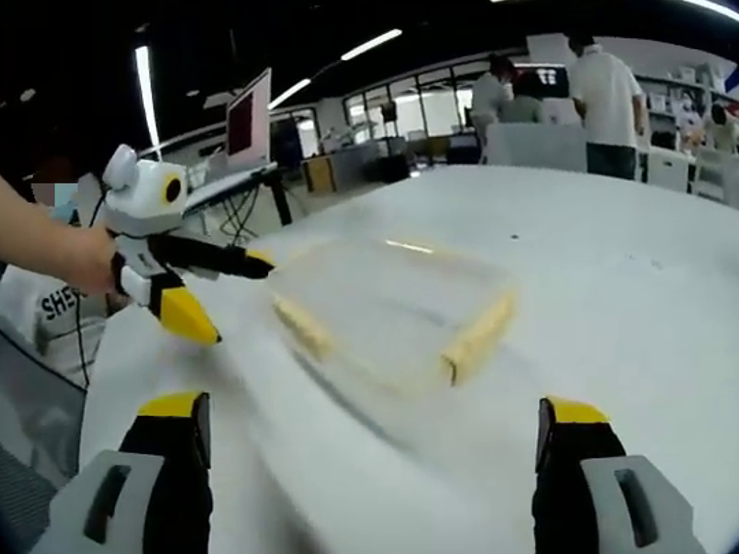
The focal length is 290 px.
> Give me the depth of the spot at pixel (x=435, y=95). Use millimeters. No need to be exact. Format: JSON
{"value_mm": 4510}
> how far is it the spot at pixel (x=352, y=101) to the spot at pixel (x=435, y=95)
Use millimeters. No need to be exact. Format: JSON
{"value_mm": 1696}
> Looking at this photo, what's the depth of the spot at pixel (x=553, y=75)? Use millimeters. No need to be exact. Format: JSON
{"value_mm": 1941}
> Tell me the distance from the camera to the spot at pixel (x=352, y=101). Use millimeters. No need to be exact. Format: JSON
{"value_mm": 5110}
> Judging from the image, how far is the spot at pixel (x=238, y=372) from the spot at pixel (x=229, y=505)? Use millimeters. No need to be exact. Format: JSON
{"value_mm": 131}
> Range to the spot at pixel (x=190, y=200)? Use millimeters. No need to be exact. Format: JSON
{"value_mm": 552}
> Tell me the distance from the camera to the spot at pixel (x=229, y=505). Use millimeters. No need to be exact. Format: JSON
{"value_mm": 122}
